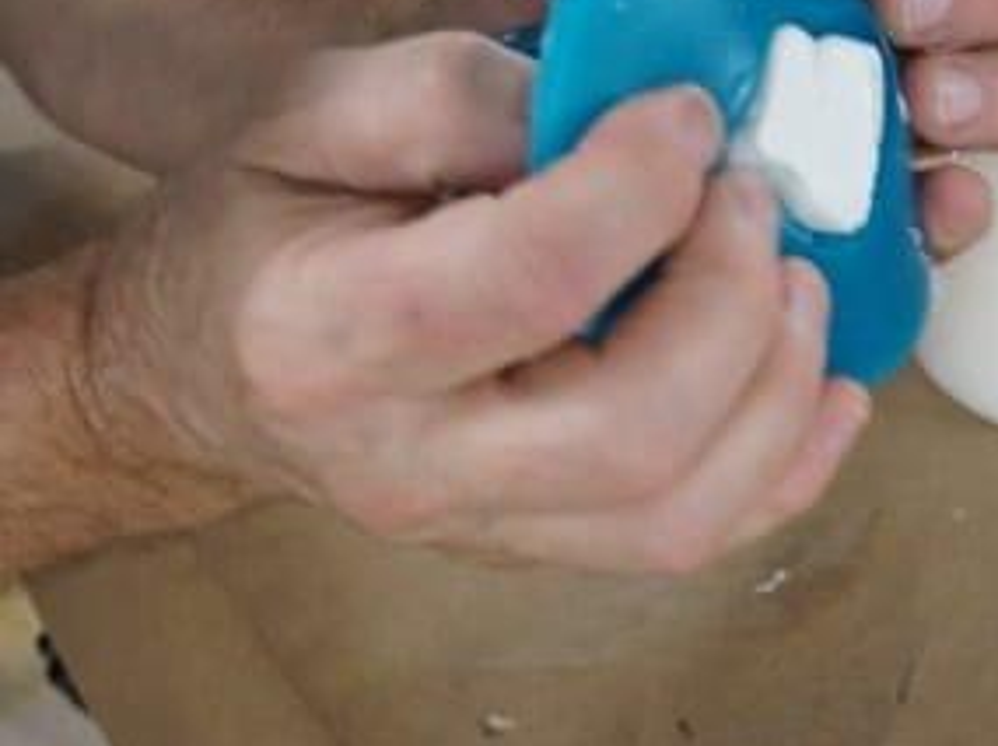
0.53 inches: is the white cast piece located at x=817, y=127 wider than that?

Yes.

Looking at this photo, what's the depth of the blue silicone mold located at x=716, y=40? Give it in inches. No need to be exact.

32 inches.

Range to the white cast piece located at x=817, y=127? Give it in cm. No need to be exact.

82 centimetres.

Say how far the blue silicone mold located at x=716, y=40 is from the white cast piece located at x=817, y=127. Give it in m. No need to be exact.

0.03 metres.

